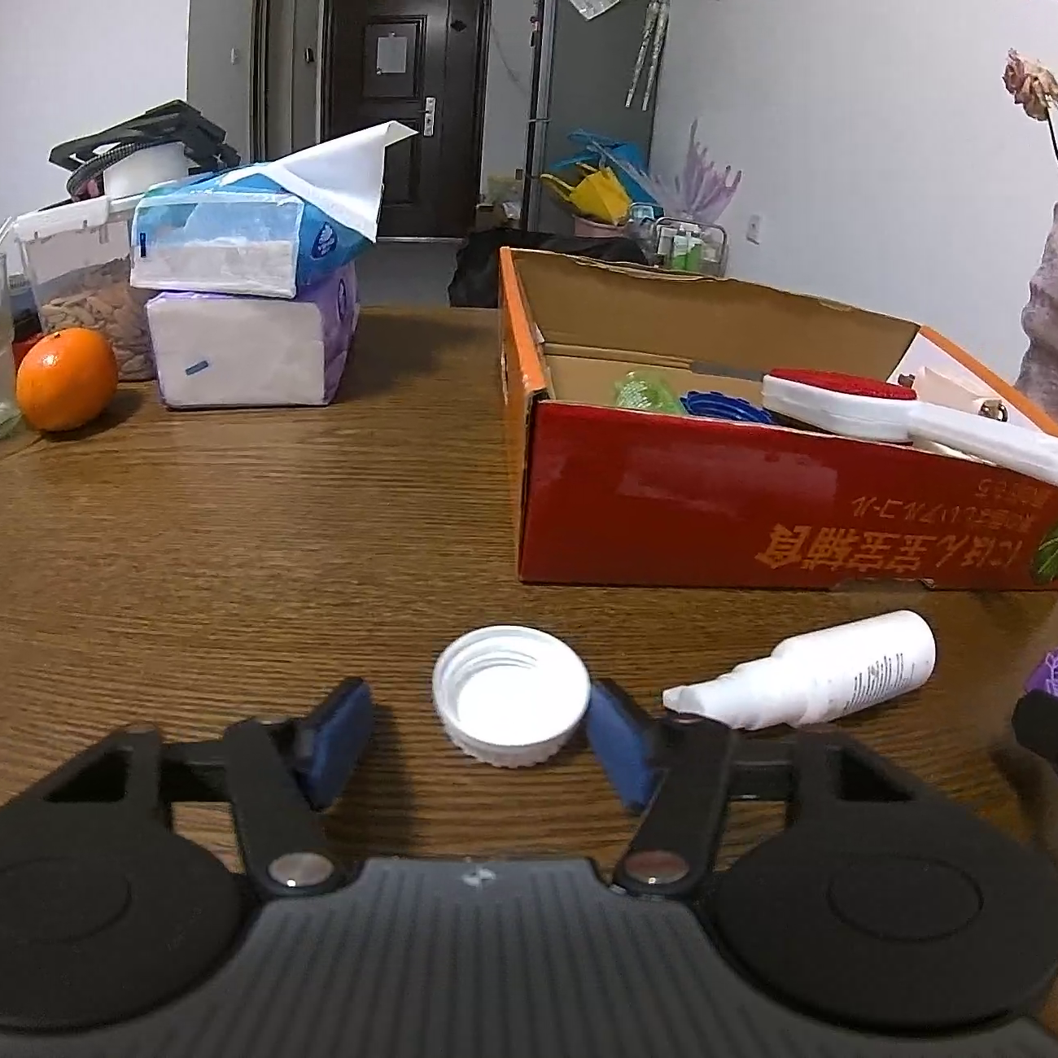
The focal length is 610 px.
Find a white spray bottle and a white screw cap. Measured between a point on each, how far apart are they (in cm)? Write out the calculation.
White spray bottle: at (823, 672), depth ≈ 15.1 cm
White screw cap: at (511, 706), depth ≈ 15.6 cm
Offset in the image plane ≈ 9.0 cm
Depth offset = 15.6 − 15.1 = 0.5 cm
Distance = √(offset in the image plane² + depth offset²) = √(9.0² + 0.5²) = 9.0 cm
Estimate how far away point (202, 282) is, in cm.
26.2
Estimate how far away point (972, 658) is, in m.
0.186
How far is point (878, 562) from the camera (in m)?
0.205
